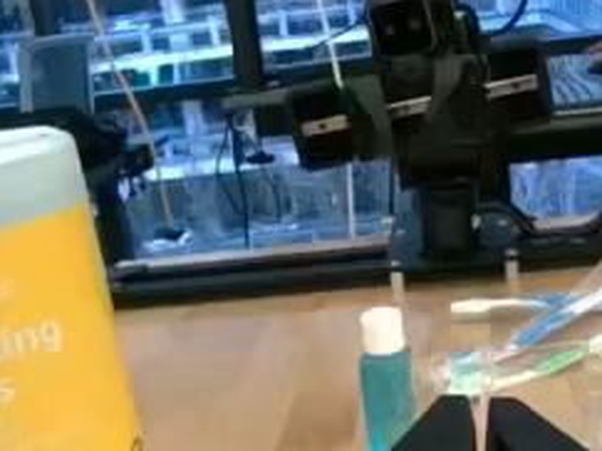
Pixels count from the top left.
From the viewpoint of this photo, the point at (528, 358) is 556 mm away.
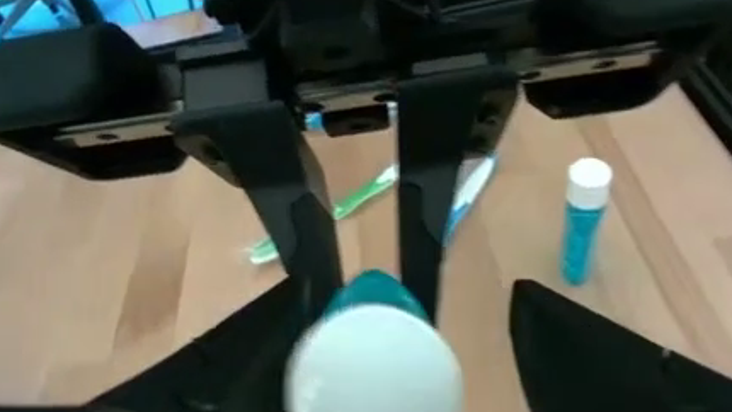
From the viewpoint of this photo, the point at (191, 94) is 135 mm away.
